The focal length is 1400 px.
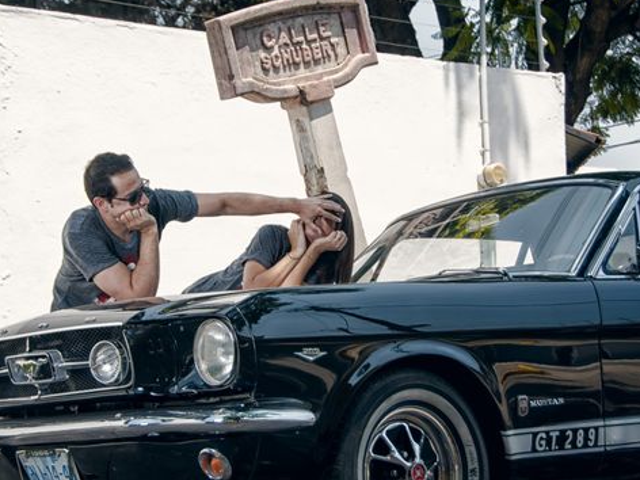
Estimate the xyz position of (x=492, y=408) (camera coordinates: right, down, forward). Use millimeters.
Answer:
(601, 586, 4873)

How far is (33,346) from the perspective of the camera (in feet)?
16.1

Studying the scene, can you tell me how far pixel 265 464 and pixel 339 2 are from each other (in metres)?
4.89

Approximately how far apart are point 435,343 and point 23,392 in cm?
146

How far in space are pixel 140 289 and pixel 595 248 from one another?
210 centimetres

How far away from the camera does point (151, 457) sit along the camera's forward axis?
14.3ft

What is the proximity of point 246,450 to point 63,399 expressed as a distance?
81 cm

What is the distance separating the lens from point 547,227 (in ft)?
18.3

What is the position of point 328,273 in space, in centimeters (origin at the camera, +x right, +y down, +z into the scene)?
(4, 16, 672)

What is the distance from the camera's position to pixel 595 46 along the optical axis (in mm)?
16608

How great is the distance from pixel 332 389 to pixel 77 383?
2.93ft

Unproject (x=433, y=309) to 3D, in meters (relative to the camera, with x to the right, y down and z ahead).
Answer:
(0.39, 0.24, 4.77)

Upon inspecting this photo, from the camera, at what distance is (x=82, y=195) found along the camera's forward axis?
909 cm

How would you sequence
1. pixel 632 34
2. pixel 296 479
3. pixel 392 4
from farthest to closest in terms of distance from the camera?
pixel 632 34 > pixel 392 4 > pixel 296 479

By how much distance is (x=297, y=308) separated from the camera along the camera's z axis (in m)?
4.50

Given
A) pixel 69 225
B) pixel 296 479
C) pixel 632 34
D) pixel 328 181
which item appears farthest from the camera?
pixel 632 34

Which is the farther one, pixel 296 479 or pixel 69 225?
pixel 69 225

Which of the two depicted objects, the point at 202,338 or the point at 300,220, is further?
the point at 300,220

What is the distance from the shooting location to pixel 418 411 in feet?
15.4

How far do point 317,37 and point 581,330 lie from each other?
4.03 m

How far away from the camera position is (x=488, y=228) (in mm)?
5803

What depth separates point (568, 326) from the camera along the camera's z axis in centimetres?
510
